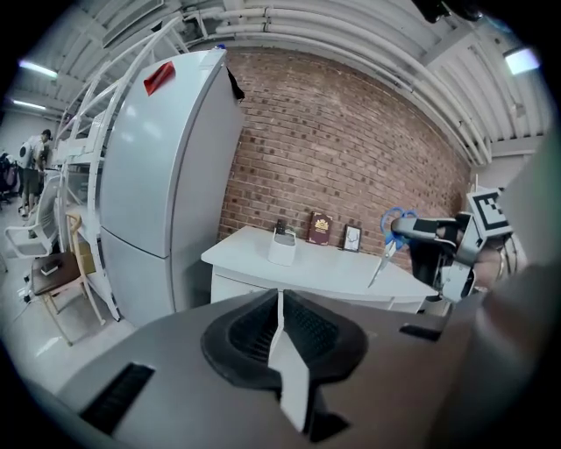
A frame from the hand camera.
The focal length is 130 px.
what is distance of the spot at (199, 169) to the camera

505 mm

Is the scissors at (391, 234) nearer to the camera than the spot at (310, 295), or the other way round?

the spot at (310, 295)

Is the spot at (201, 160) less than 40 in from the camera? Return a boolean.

true

